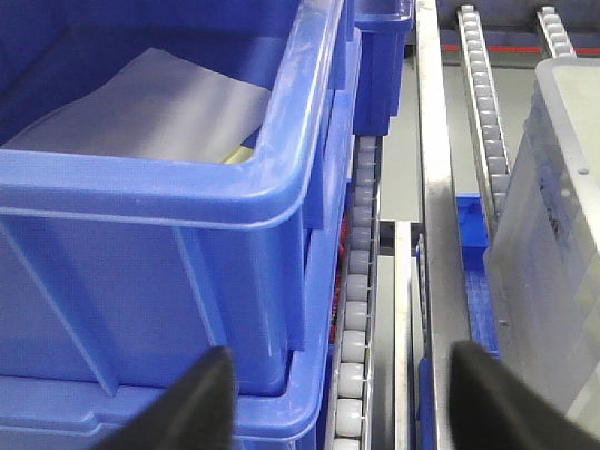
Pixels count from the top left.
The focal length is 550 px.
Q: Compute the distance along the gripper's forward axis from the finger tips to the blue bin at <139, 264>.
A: 0.089 m
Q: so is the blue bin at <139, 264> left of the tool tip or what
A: Yes
